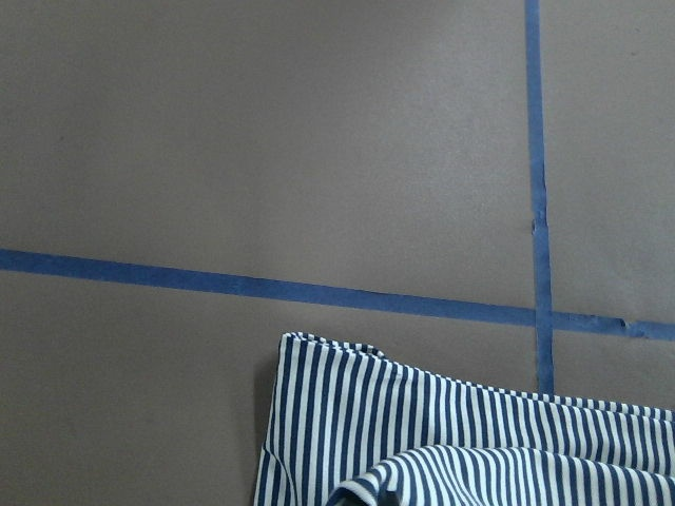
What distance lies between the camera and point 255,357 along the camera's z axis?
240 mm

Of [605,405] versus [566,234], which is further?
[566,234]

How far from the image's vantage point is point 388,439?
0.232 meters

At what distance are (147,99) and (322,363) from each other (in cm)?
16.9

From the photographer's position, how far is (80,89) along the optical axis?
26.0 cm

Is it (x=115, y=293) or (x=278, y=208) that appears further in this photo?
(x=278, y=208)

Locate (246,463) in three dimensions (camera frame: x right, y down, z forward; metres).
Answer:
(-0.043, 0.097, 0.228)

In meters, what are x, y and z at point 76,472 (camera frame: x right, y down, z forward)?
(-0.116, 0.096, 0.216)

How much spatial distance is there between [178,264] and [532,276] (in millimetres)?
191

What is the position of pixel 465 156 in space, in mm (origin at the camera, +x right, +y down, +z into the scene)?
(75, -58, 288)

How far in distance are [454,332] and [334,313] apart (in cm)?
6.5

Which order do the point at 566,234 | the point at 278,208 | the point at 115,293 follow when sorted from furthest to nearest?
the point at 566,234 → the point at 278,208 → the point at 115,293

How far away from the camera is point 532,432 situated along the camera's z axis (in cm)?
24.3

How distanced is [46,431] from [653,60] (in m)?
0.418

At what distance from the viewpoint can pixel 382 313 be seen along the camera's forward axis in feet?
0.842

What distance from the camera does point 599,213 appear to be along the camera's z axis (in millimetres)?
293

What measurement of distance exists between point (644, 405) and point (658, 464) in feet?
0.106

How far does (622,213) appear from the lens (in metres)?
0.296

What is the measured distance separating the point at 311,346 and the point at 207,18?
197 mm

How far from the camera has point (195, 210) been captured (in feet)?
0.831

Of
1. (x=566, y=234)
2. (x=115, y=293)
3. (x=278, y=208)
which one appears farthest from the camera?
(x=566, y=234)

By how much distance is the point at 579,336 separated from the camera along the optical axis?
0.892 ft
